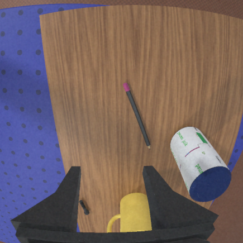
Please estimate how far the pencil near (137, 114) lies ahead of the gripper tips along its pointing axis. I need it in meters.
Roughly 0.168 meters ahead of the tips.
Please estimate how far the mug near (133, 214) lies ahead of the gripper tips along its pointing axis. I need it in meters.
Roughly 0.112 meters ahead of the tips.
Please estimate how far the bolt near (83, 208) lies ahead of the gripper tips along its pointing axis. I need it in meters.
Roughly 0.167 meters ahead of the tips.
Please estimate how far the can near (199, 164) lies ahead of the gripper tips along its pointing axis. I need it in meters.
Roughly 0.066 meters ahead of the tips.
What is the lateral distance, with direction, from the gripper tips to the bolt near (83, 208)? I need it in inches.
Something like 1.6 inches left.
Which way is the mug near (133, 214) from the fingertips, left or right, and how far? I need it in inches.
Around 2.4 inches right.
